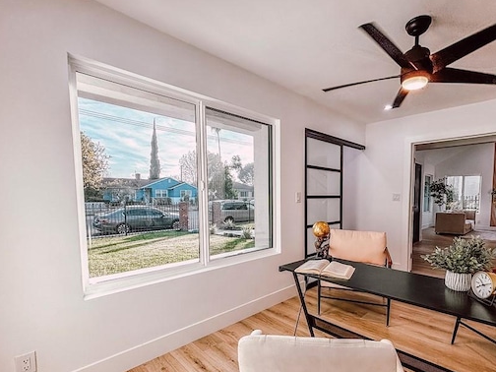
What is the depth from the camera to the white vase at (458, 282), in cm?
167.6
